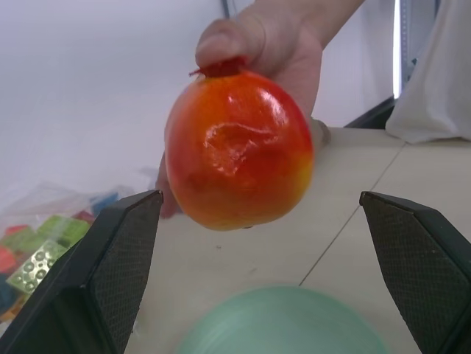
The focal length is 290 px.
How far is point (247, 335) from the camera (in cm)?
27.8
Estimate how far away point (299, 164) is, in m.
0.104
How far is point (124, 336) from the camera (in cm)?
6.9
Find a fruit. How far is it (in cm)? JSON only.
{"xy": [239, 150], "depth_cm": 9.6}
